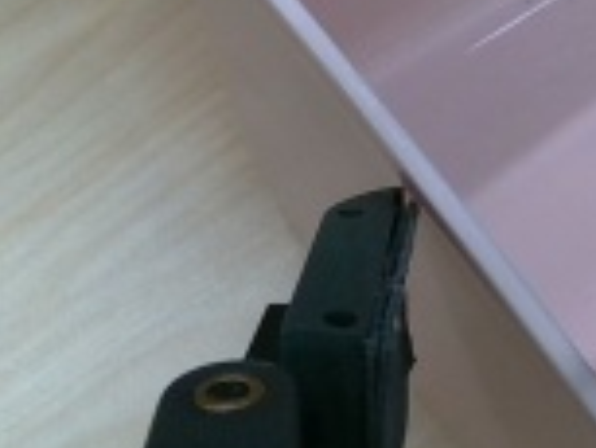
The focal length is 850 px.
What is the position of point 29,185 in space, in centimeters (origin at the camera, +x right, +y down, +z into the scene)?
(-6.9, -1.0, 24.0)

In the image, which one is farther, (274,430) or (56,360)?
(56,360)

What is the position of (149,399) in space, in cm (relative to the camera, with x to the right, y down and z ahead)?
(-3.5, 4.3, 21.5)

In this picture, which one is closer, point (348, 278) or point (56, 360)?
point (348, 278)

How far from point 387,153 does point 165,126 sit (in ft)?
0.546

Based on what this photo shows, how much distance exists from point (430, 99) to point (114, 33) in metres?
0.093

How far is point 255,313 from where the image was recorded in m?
0.220

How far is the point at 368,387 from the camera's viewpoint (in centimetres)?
7.3

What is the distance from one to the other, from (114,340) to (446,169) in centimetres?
9.5

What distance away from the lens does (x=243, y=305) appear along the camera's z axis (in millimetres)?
221

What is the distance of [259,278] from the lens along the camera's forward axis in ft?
0.733

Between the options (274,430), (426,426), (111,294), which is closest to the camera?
(274,430)

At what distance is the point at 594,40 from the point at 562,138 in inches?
1.35

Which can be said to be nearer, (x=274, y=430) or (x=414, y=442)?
(x=274, y=430)

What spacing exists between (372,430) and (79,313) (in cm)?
16.2

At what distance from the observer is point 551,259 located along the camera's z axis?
0.702 ft

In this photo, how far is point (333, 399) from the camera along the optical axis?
0.074m

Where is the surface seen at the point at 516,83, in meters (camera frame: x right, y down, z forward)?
(0.062, -0.040, 0.233)

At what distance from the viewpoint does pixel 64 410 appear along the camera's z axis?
0.216m

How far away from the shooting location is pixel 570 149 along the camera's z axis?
0.737ft

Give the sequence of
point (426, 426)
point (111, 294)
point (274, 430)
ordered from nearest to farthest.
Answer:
point (274, 430) → point (426, 426) → point (111, 294)

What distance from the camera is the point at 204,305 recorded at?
0.222 metres
